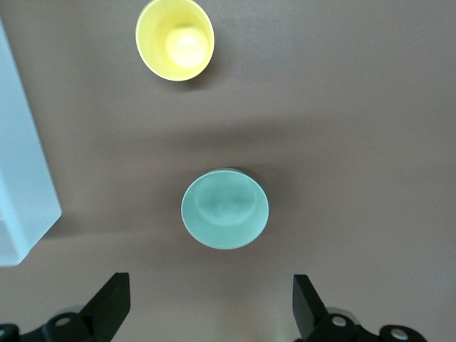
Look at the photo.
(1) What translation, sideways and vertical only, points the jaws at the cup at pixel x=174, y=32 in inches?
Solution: Shift it 2.2 inches to the left and 8.5 inches up.
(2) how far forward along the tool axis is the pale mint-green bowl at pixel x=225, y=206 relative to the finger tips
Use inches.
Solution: I'd say 10.2 inches.
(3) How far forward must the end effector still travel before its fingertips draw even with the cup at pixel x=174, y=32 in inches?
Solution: The cup at pixel x=174, y=32: 7.2 inches.
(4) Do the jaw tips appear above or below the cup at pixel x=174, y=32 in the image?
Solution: The jaw tips appear below the cup at pixel x=174, y=32 in the image.
